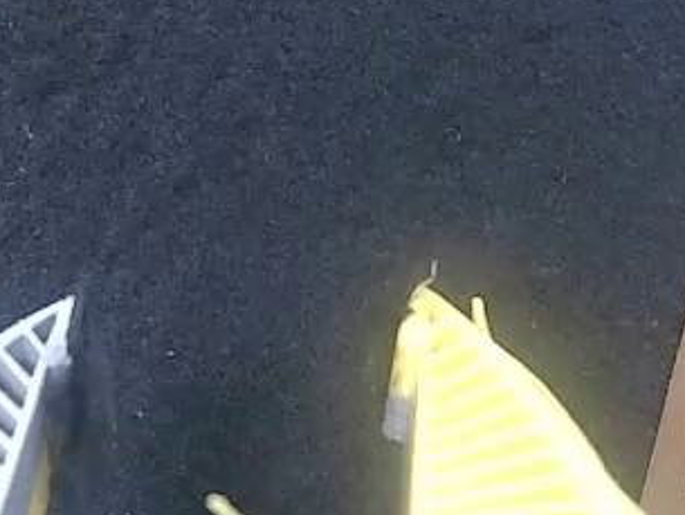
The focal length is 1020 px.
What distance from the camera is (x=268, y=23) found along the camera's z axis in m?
0.222

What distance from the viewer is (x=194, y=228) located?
199 millimetres

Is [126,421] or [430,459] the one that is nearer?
[430,459]

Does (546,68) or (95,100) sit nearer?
(95,100)

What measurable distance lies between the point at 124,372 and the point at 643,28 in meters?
0.155

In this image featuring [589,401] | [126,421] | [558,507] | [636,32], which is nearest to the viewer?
[558,507]

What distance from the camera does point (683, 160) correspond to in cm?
24.6

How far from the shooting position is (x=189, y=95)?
209 millimetres

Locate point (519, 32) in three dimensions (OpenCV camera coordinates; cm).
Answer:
(4.1, -5.3, 24.5)

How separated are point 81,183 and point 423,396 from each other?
0.101m

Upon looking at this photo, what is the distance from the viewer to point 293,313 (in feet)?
0.656

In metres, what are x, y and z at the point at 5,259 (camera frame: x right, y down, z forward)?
(-0.062, 0.001, 0.184)

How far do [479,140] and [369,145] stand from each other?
0.026 metres

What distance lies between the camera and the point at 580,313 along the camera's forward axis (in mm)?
222

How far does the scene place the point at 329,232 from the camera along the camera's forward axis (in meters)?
0.209

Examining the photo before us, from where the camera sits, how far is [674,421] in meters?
0.217

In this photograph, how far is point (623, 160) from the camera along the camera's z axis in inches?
9.47

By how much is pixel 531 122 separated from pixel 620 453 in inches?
2.87

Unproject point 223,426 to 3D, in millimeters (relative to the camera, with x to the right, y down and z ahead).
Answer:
(-22, 31, 188)

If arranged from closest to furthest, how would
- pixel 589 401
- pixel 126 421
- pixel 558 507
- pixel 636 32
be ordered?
pixel 558 507 < pixel 126 421 < pixel 589 401 < pixel 636 32

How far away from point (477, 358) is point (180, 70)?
0.365 ft

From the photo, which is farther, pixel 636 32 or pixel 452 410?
pixel 636 32

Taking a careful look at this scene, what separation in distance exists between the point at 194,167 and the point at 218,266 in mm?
22
